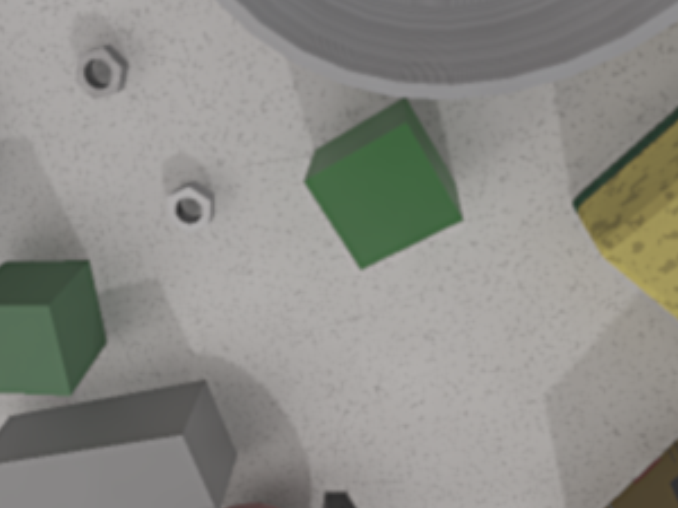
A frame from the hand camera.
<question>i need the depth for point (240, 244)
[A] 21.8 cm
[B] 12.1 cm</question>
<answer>[A]</answer>
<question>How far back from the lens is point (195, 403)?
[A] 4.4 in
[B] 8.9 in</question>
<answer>[B]</answer>
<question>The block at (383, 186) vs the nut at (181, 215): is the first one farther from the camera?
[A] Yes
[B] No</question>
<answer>[B]</answer>
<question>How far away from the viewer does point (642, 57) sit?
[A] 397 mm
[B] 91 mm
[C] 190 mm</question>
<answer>[C]</answer>
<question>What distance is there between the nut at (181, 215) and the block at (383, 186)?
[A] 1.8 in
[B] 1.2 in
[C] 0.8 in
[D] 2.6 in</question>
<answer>[D]</answer>
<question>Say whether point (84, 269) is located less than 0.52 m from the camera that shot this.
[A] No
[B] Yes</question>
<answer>[B]</answer>
